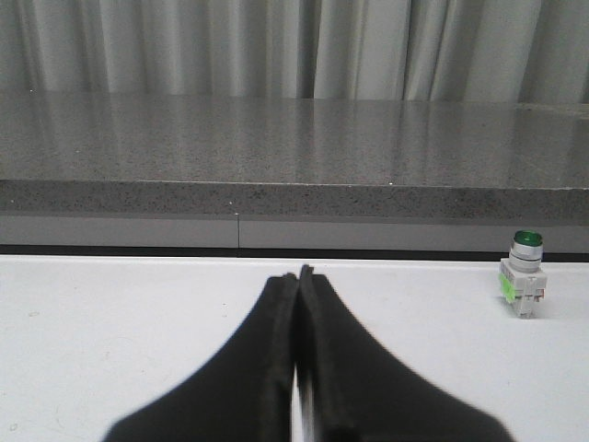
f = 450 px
**Is the spot at column 452, row 305 more remote from the camera than the spot at column 413, row 42? (yes/no)**
no

**How much is the distance from the spot at column 101, row 219 to the spot at column 73, row 303 (centimeters)? No need to be exact.**
about 12 centimetres

**How far into the scene is the spot at column 36, row 250, counting from the camera (centimeters)? No need to be exact.**
about 55 centimetres

**the depth at the spot at column 101, row 219 (centimeters)? No need to be exact.**
about 53 centimetres

